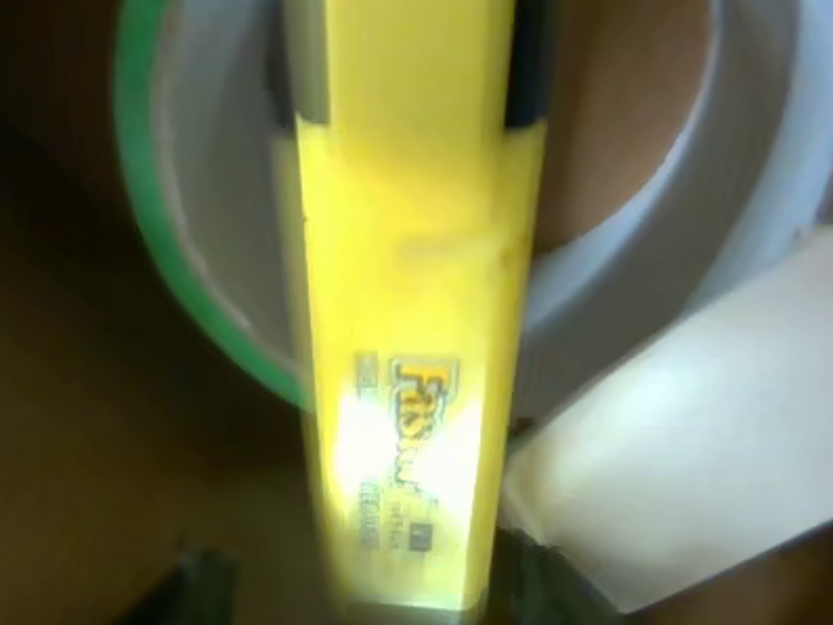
**How far do the fingertips need to slide left or right to match up with the beige roll at pixel 779,395?
[A] right 1.8 inches
[B] left 1.8 inches**
A

**Tell me whether the hand should shift up or down, as the wrist camera sees it, to point at the beige roll at pixel 779,395.
[A] down
[B] up**
B

**Can you tell how far the beige roll at pixel 779,395 is from the camera?
[A] 8.2 inches
[B] 4.2 inches
[C] 3.0 inches
[D] 5.9 inches**
C

